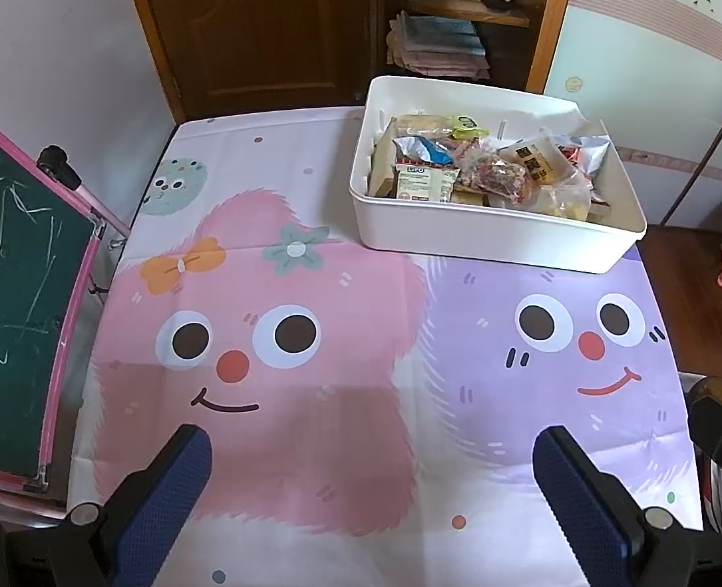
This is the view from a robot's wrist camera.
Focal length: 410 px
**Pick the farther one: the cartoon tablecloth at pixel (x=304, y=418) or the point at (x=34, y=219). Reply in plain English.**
That's the point at (x=34, y=219).

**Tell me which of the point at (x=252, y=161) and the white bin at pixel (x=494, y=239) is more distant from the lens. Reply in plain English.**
That would be the point at (x=252, y=161).

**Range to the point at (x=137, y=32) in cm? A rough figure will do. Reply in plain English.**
115 centimeters.

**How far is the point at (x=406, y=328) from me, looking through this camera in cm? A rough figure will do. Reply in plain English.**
About 40 centimeters from the camera.

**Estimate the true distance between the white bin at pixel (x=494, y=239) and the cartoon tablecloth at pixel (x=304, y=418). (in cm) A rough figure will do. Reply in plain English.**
Straight line: 25 centimeters.

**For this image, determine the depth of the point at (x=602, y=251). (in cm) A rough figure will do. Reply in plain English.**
The depth is 38 centimeters.

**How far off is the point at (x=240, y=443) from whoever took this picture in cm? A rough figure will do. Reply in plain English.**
Approximately 34 centimeters.

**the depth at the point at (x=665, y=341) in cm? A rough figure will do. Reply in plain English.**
38 centimeters, roughly.

